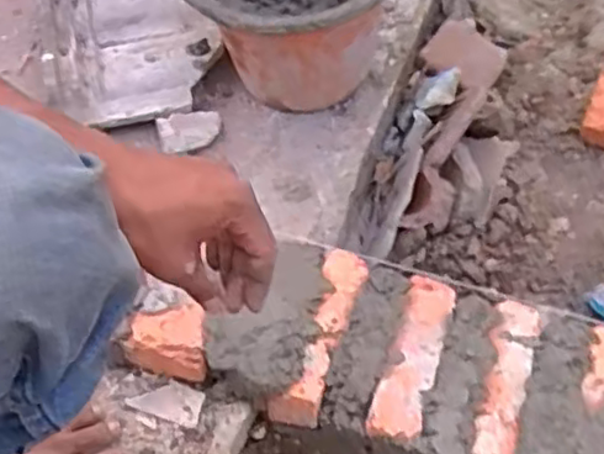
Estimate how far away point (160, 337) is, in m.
0.67
